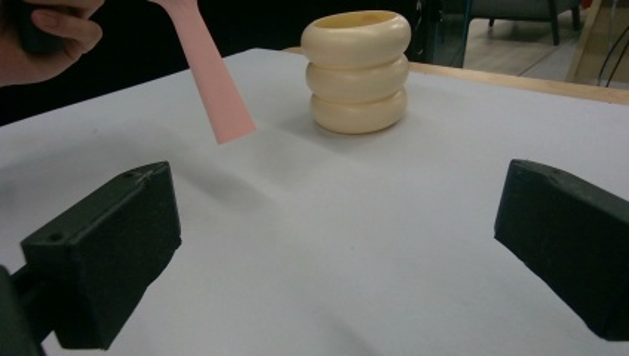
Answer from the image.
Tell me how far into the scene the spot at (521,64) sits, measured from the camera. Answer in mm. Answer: 2371 mm.
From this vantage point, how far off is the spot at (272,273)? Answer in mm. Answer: 193 mm.
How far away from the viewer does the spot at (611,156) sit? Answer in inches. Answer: 9.6 in.
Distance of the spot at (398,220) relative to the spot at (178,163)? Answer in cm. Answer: 21.8 cm.
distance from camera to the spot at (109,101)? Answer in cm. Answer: 50.2 cm.
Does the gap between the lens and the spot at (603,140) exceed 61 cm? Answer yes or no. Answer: No.
